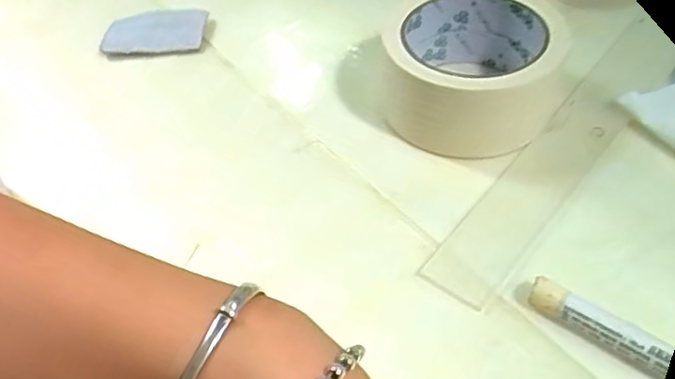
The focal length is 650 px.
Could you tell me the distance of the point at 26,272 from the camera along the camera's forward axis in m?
0.20

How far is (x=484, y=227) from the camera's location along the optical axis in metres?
0.32

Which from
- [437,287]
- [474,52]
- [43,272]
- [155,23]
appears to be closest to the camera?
[43,272]

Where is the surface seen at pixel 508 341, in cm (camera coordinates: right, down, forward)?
(7.5, 6.6, 28.6)

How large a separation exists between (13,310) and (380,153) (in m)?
0.22

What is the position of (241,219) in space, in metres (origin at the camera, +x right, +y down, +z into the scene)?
(-0.059, 0.018, 0.401)

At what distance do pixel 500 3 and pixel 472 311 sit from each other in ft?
0.60

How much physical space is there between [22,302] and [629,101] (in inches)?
12.86

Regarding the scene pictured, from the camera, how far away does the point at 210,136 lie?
1.390 ft

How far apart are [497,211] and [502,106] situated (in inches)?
2.09

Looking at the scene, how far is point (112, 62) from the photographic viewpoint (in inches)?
17.47

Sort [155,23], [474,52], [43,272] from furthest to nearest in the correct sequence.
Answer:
[155,23] > [474,52] > [43,272]

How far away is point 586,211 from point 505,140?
0.06 meters

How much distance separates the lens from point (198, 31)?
44.2 centimetres

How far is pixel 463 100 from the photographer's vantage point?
0.32m

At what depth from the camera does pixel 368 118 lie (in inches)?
14.77

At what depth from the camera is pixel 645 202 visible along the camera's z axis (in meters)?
0.33

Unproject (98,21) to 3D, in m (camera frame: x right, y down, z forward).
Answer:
(-0.177, -0.125, 0.482)

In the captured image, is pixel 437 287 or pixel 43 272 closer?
pixel 43 272

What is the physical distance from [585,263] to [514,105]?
8.5cm

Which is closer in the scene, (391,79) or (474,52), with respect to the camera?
(391,79)

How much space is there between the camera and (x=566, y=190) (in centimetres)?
34.1

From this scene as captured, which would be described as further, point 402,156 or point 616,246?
point 402,156
